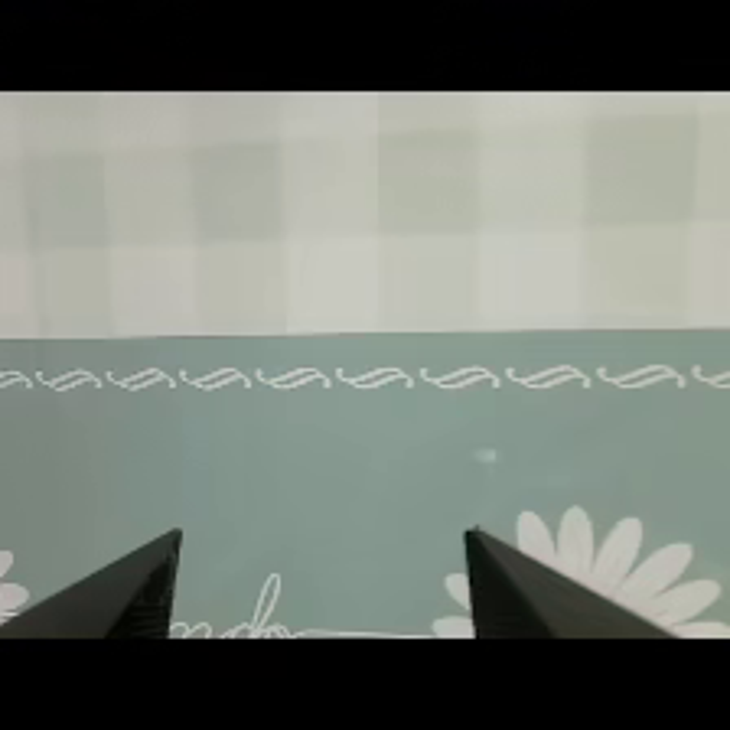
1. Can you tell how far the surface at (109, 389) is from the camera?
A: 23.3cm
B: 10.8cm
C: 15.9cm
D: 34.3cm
D
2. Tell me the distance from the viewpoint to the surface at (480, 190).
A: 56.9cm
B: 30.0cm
B
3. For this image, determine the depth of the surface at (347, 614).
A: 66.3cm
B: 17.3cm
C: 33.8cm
C
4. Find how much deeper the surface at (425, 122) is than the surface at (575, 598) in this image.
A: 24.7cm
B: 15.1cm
B
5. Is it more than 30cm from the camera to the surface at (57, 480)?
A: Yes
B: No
A
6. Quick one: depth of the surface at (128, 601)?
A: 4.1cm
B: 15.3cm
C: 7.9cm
B
